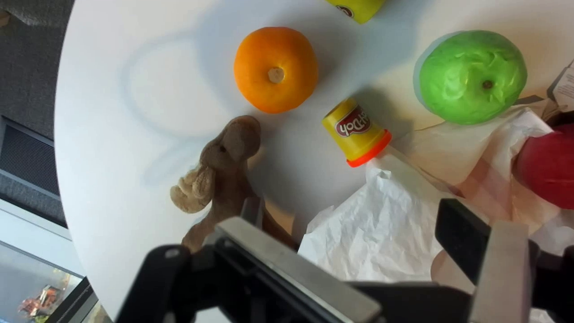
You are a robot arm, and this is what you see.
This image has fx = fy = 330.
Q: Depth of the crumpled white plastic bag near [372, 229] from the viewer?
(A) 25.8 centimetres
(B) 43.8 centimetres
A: A
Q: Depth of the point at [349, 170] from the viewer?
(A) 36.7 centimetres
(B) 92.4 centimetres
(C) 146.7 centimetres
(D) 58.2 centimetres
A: A
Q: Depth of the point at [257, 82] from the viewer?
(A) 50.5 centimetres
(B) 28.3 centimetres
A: B
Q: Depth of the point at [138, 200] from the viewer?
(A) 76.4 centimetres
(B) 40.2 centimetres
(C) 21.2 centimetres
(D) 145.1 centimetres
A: B
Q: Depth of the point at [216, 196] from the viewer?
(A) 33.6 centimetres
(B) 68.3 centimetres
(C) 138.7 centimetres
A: A
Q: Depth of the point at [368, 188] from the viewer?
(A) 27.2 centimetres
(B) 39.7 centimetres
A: A
